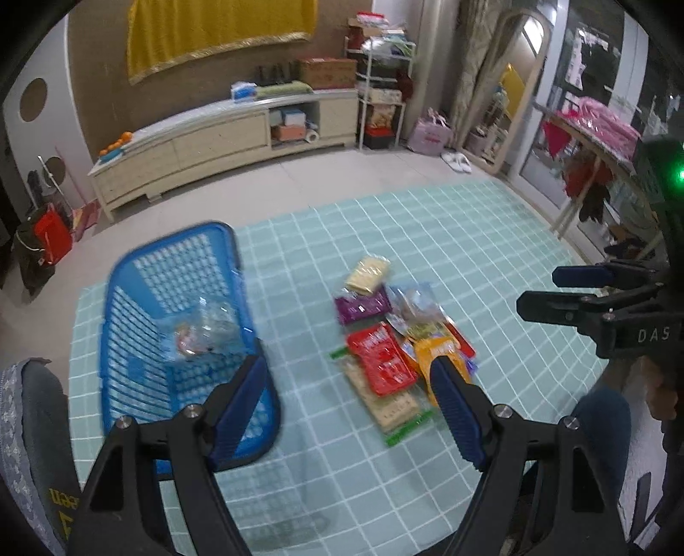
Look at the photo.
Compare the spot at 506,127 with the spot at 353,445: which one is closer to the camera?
spot at 353,445
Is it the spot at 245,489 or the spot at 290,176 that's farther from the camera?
spot at 290,176
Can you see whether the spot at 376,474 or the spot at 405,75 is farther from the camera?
spot at 405,75
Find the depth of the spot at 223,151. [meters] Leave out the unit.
1.23
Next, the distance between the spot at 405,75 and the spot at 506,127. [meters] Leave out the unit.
1.51
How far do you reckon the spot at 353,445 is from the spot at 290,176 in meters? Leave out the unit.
1.38
